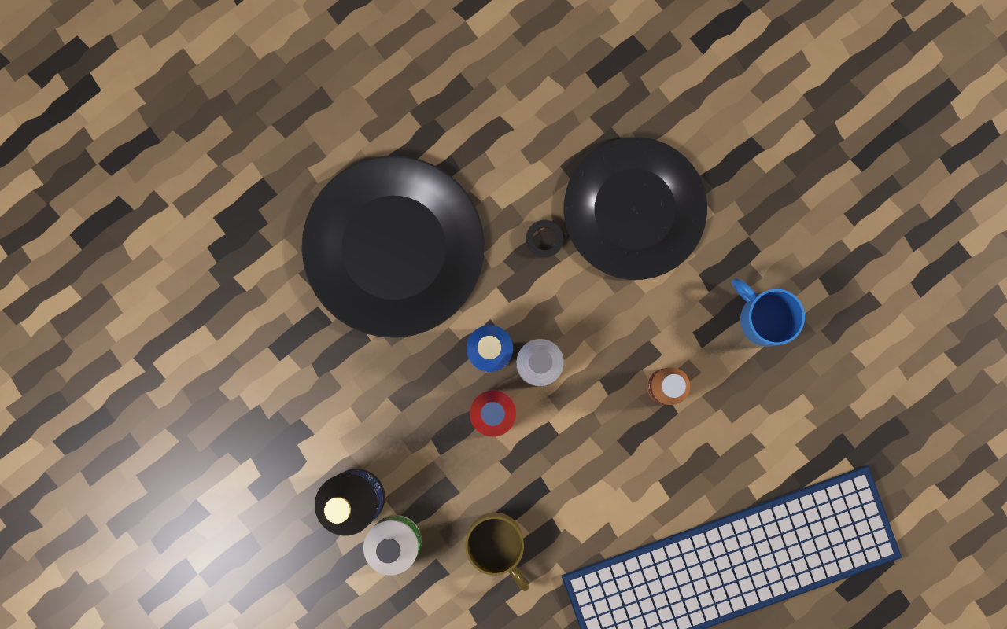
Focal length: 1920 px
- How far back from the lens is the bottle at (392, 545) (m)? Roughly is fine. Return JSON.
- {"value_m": 2.4}
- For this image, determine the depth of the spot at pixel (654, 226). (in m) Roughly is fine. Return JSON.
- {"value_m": 2.6}
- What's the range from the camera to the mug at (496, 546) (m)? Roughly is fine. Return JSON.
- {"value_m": 2.6}
